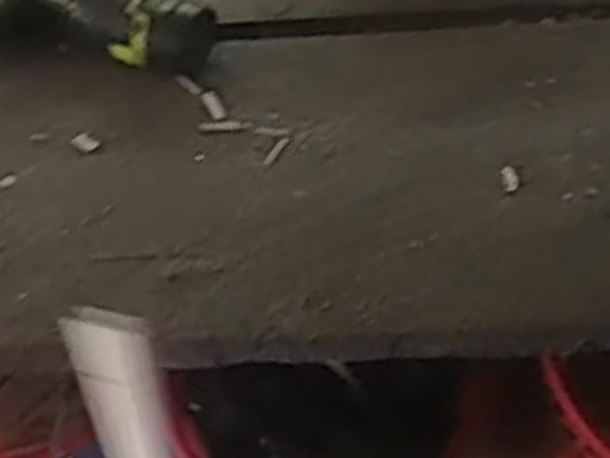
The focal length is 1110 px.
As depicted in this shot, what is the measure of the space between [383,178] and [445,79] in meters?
0.098

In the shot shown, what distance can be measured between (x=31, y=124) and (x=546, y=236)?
31.7 cm

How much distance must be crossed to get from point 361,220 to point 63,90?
21.5 cm

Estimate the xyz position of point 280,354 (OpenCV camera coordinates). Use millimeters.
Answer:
(-13, 66, 592)

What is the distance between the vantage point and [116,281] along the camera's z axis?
60.6 centimetres

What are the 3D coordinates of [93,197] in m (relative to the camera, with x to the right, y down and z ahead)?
(-0.124, -0.018, 0.643)

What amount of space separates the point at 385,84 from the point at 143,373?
1.261ft

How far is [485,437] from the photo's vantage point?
908mm

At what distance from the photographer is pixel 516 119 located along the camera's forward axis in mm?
694

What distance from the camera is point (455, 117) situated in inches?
27.71

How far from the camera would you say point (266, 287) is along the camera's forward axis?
606 mm

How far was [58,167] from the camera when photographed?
2.172 feet

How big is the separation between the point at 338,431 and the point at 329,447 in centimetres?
1.4

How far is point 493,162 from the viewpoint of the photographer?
2.221ft

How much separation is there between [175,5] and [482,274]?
0.849ft

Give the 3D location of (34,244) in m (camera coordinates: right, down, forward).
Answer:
(-0.154, 0.009, 0.622)

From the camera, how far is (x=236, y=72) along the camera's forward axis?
28.62 inches

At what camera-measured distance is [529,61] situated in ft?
2.414
